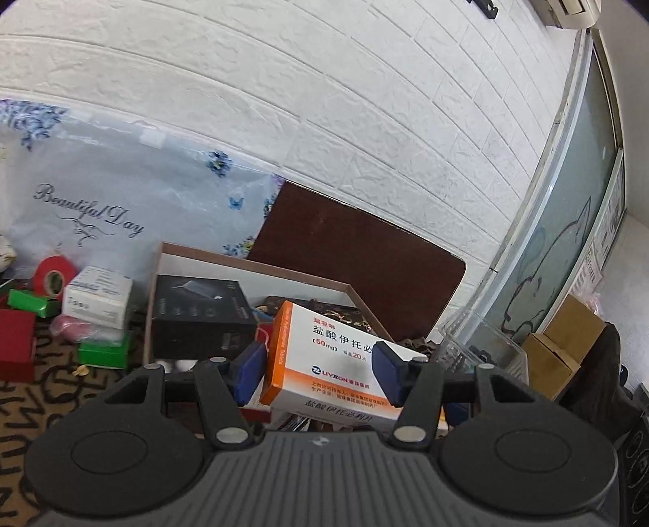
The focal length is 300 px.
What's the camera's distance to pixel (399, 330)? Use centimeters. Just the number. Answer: 64.8
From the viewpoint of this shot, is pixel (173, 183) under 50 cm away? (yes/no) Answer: yes
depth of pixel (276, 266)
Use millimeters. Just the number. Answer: 446
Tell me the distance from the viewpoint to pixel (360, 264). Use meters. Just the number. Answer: 0.510
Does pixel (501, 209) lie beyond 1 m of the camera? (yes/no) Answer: no
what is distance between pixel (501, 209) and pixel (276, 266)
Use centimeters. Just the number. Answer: 62.6
